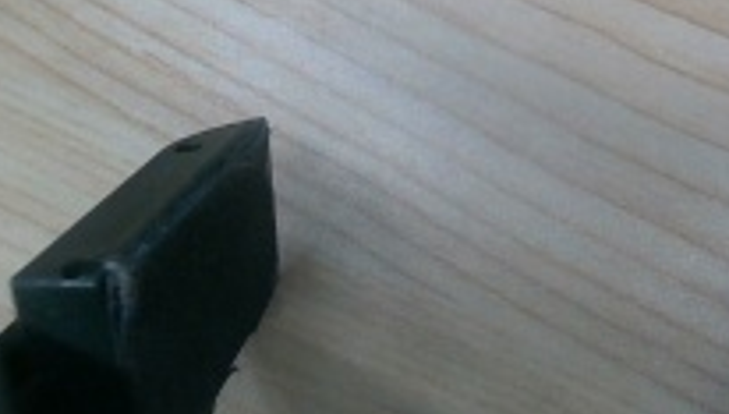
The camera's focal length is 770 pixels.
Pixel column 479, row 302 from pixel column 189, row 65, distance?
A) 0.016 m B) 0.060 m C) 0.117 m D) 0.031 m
B) 0.060 m
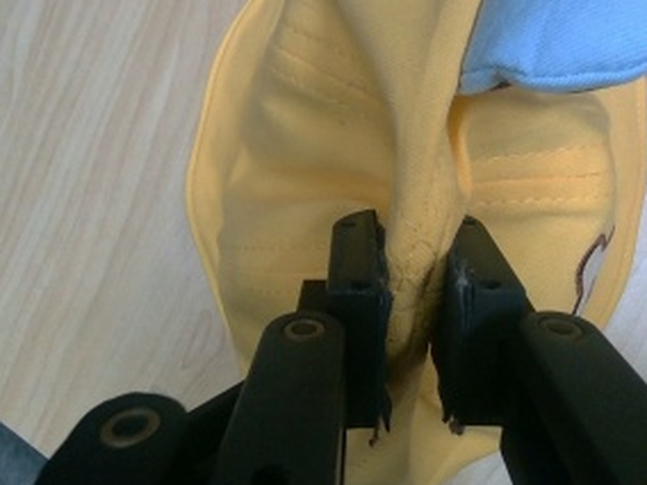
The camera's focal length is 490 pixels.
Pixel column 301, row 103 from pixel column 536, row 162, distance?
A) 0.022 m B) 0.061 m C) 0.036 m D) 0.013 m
B) 0.061 m
